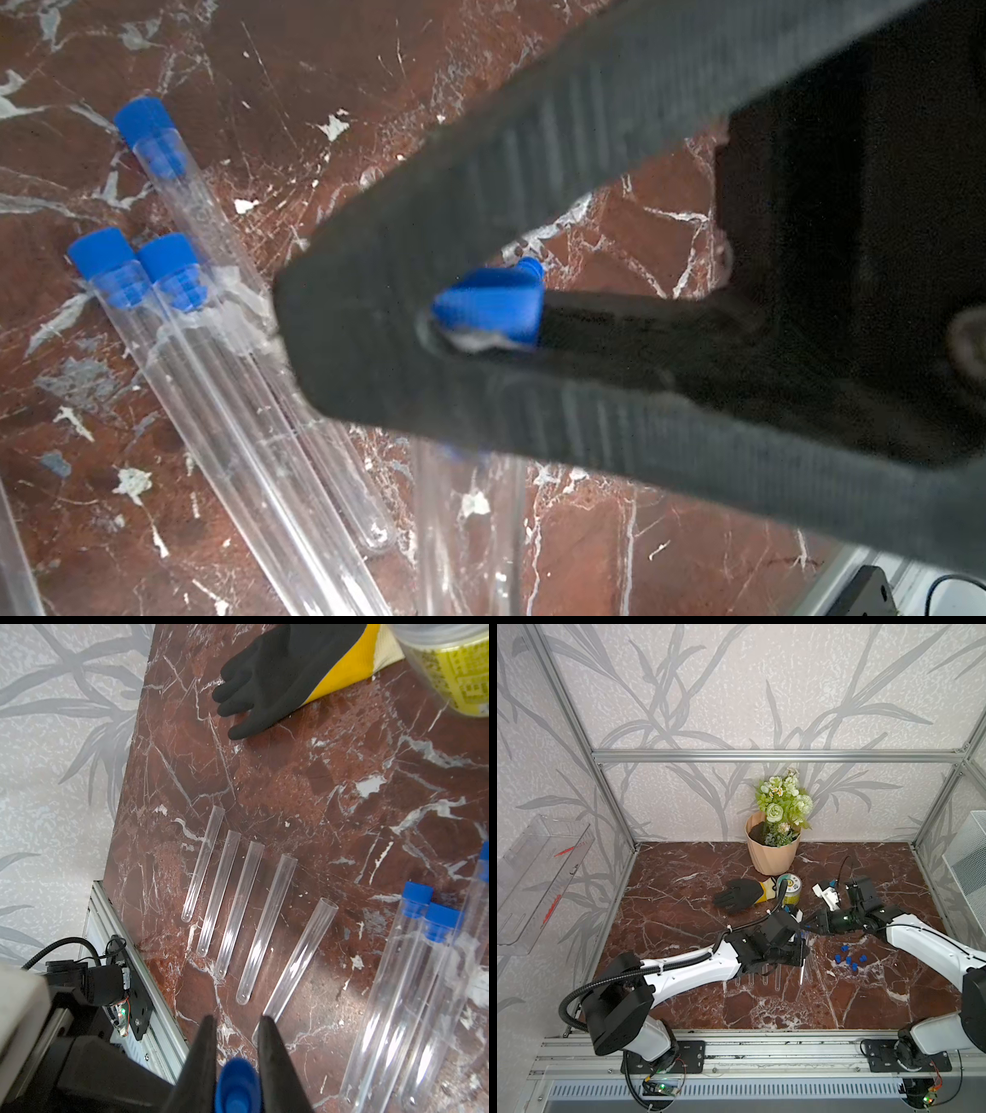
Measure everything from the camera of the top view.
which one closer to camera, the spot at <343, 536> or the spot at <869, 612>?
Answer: The spot at <343, 536> is closer.
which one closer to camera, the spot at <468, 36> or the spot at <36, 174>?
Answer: The spot at <36, 174> is closer.
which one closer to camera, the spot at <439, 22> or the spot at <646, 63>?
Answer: The spot at <646, 63> is closer.
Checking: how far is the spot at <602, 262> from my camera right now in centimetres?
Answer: It's roughly 31 cm from the lens.
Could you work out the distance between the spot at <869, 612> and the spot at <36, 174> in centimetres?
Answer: Straight line: 49 cm.
